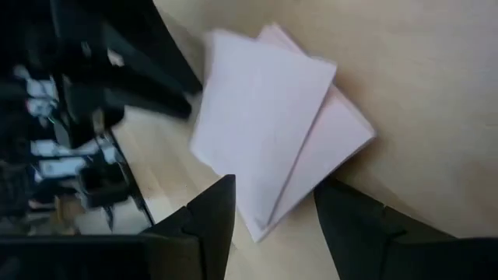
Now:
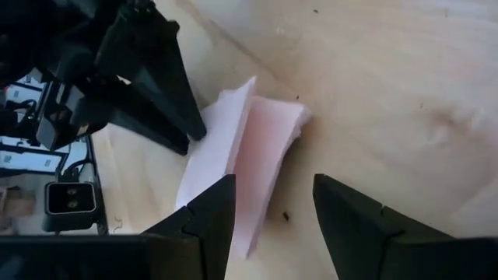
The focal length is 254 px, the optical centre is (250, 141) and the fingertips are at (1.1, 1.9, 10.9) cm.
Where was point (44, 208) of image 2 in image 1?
[82, 190]
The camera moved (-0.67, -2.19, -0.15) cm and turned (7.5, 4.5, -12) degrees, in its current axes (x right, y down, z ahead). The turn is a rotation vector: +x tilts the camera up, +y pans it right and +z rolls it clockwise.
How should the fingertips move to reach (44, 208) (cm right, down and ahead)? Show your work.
Same point in image 1: (82, 190)
Lens distortion: small
Corrected for the turn = (82, 190) rotated by (-7.5, -4.5, 12) degrees = (36, 187)
Parallax in y = 187 − 208 = -21 px
Pixels from centre = 187 − 141 = 46 px
Depth = (focal length × move down − pixels from centre × move ahead) / parallax = (254 × (-2.19) − 46 × (-0.15)) / (-21) = (-556.26 − (-6.9)) / (-21) = -549.36 / (-21) = 26.2 cm
Right of the camera ≈ -21.6 cm
Down from the camera ≈ 7.1 cm
Offset = (right, down, depth) − fingertips = (-21.6, 7.1, 26.2) − (1.1, 1.9, 10.9) = (-22.7, 5.2, 15.3) cm
Between the fingers? no
